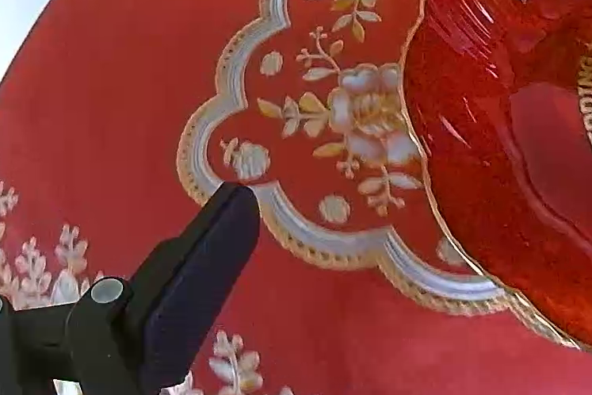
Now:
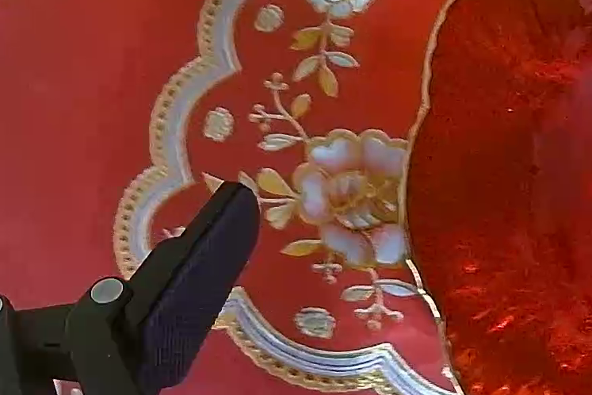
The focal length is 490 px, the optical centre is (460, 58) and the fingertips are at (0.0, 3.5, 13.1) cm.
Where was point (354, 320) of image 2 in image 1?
[366, 207]
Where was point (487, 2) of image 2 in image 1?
out of view
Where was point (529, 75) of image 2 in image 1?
[507, 21]
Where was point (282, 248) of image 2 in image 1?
[313, 151]
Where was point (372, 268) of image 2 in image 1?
[383, 165]
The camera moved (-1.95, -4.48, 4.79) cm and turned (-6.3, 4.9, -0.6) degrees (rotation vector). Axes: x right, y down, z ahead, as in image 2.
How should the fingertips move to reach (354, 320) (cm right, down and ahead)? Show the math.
In image 1: (366, 207)
Lens distortion: too large to triangulate
Depth by eye ≈ 13.4 cm
Right of the camera ≈ -3.3 cm
Down from the camera ≈ 8.1 cm
From the fingertips = (right, down, depth) - fingertips = (-3.3, 8.1, 13.4) - (0.0, 3.5, 13.1) = (-3.3, 4.6, 0.3) cm
Would the fingertips close on that exact spot? no
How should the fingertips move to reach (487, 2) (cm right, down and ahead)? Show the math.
In image 1: out of view, so can't triangulate
Depth by eye ≈ 13.8 cm
Right of the camera = (x - centre x) * depth / focal length = (487 - 460) * 13.8 / 490 = 0.8 cm
Down from the camera = (y - centre y) * depth / focal length = (2 - 58) * 13.8 / 490 = -1.6 cm
From the fingertips = (right, down, depth) - fingertips = (0.8, -1.6, 13.8) - (0.0, 3.5, 13.1) = (0.8, -5.1, 0.7) cm
Would the fingertips close on that exact spot? no
